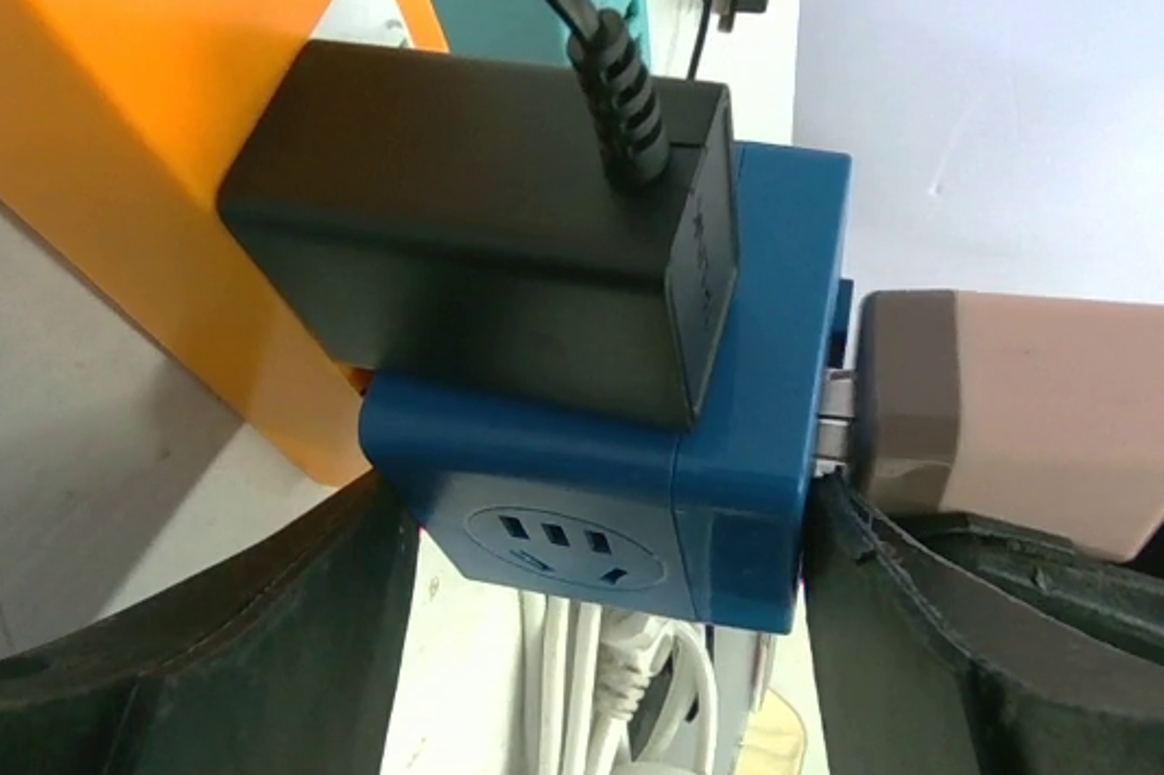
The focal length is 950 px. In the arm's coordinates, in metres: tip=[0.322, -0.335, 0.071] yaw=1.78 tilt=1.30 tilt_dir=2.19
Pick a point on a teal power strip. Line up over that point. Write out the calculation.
Teal power strip: pixel (485, 31)
Going straight down, the gripper lands at: (310, 432)
Error right in the picture ≈ 0.061 m
Error up in the picture ≈ 0.059 m
Picture right, in the arm's axes = (cos(yaw), sin(yaw)) = (cos(1.78), sin(1.78)) = (-0.208, 0.978)
Picture up, in the arm's axes = (-sin(yaw), cos(yaw)) = (-0.978, -0.208)
Move = error right × picture right + error up × picture up = 0.061 × (-0.208, 0.978) + 0.059 × (-0.978, -0.208) = (-0.070, 0.047) m
Target = tip + move = (0.322, -0.335) + (-0.070, 0.047) = (0.252, -0.288) m
Length of the move = √((-0.070)² + 0.047²) = 0.084 m
Lined up before moving (within 0.02 m)? 0.084 ≥ 0.02, so no
